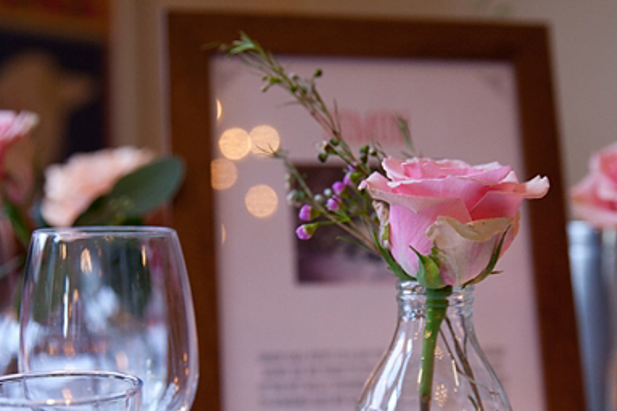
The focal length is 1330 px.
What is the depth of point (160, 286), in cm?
62.2
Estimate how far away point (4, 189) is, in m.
0.77
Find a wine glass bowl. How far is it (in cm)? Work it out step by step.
Location: (115, 315)
Opposite edges: (42, 229), (189, 408)
Size in the image = √((189 − 42)² + (408 − 229)²) = 232 px
Real size ≈ 10.8 cm
Distance = focal length × real size / size in the image = 1330 × 10.8 / 232 = 61.9 cm
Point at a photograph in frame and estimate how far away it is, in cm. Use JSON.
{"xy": [337, 289], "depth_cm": 75.0}
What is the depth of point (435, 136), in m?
0.77
